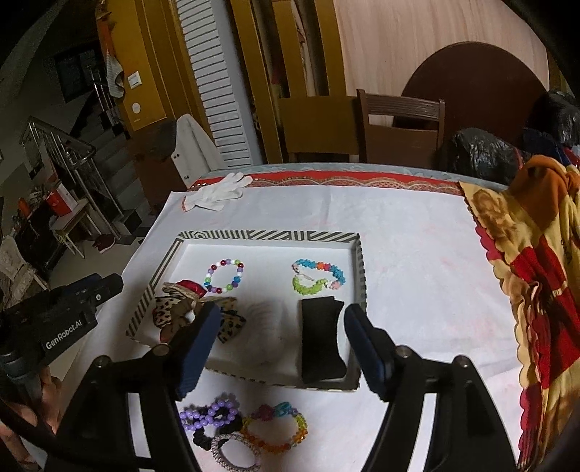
<question>the point at [225, 158] or the point at [308, 257] nearer to camera</question>
<answer>the point at [308, 257]</answer>
<question>What's the distance between the point at [225, 158] and the point at [417, 161]?</question>
<answer>0.976 m</answer>
<question>i need the depth for the point at [366, 106]</question>
<answer>0.685 m</answer>
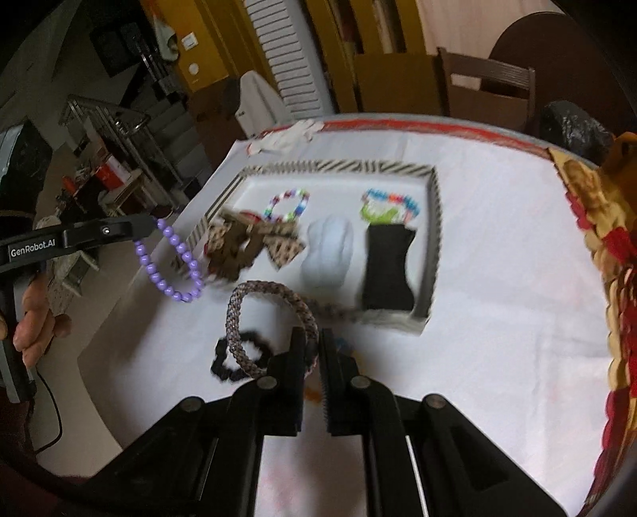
<question>the point at [273, 177] or the point at [399, 360] nearer to camera</question>
<answer>the point at [399, 360]</answer>
<question>What's the distance between the point at [399, 360] and the point at [404, 156]?</question>
<answer>0.341 m</answer>
<question>i need the depth for the point at [391, 358]</question>
<answer>0.202 m</answer>
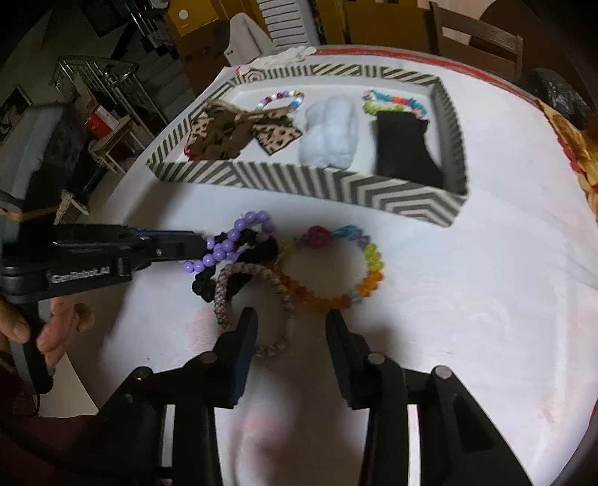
<question>the point at [186, 281] or the point at [439, 262] nearer to camera</question>
<answer>the point at [439, 262]</answer>
<question>What's the distance between the point at [241, 188] and the point at [439, 262]?</question>
<answer>0.179 m</answer>
<question>i need the depth for the point at [359, 399]</question>
<answer>0.064 m</answer>
